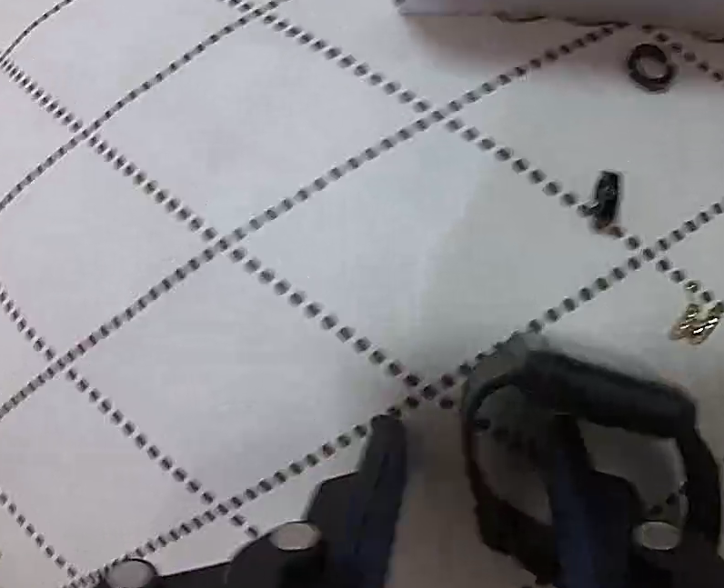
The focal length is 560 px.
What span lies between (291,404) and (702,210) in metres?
0.113

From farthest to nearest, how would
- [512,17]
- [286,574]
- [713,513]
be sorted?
[512,17]
[713,513]
[286,574]

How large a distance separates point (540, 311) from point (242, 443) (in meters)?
0.080

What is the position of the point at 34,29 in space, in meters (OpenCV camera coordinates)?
(-0.122, -0.091, 0.158)

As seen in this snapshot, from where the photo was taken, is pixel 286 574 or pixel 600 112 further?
pixel 600 112

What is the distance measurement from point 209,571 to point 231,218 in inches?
3.40

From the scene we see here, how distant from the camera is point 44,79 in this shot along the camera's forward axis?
15.5 cm

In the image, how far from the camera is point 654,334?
0.120 metres

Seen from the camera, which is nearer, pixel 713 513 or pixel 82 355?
pixel 713 513

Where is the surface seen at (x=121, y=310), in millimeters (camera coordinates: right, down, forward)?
(-66, 5, 142)

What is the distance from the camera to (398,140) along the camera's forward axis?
134 millimetres

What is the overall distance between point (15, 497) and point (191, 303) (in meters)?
0.094

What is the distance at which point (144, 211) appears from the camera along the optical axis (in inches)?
5.64

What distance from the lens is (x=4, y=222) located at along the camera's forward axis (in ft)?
0.500

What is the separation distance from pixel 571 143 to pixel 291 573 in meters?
0.113

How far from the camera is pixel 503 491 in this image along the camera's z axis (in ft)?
0.404

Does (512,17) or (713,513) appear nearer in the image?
(713,513)

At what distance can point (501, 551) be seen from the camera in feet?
0.400

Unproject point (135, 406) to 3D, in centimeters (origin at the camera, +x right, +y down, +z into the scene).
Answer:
(-6.2, 3.0, 14.0)

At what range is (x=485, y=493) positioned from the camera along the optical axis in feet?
0.406

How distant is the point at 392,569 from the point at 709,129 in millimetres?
140

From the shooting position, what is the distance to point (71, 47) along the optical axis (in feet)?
0.505

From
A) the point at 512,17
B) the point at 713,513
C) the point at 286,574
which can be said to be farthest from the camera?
the point at 512,17
